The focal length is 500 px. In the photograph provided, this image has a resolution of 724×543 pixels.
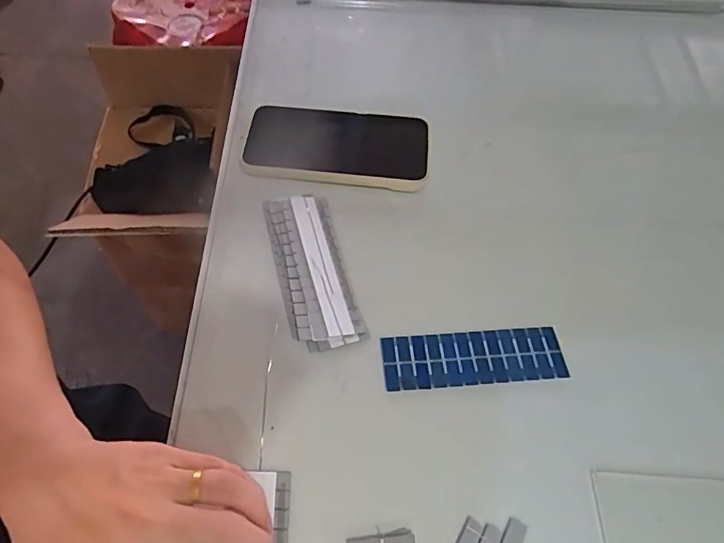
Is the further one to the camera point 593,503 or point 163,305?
point 163,305

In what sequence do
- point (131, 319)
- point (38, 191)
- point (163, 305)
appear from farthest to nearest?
point (38, 191) → point (131, 319) → point (163, 305)

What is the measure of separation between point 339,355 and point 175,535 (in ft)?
0.487

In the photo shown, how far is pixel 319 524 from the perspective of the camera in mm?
295

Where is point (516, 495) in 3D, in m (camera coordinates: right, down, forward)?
(0.093, 0.136, 0.313)

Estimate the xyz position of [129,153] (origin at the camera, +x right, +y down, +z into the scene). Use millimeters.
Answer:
(-428, -218, 876)

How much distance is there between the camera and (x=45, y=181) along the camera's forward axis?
1539mm

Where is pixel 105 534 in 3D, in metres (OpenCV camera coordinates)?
(-0.130, 0.133, 0.240)

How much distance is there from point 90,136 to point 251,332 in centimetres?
152.4

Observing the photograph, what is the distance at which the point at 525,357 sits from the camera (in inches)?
14.21

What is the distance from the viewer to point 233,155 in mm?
417

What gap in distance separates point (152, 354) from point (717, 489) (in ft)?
3.890

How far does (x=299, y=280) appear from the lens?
0.366 m

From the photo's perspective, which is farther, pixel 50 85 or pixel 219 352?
pixel 50 85

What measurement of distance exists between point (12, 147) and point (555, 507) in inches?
72.89

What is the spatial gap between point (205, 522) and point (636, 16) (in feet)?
2.282

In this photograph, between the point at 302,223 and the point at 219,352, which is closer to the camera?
the point at 219,352

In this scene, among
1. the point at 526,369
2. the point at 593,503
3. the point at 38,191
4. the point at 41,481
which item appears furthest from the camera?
the point at 38,191

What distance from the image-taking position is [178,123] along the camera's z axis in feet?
2.956

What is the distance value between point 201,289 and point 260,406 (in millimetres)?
99

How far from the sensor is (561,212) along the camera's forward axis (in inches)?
16.92

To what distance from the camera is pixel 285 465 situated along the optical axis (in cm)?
30.8

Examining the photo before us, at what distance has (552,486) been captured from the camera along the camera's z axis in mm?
317
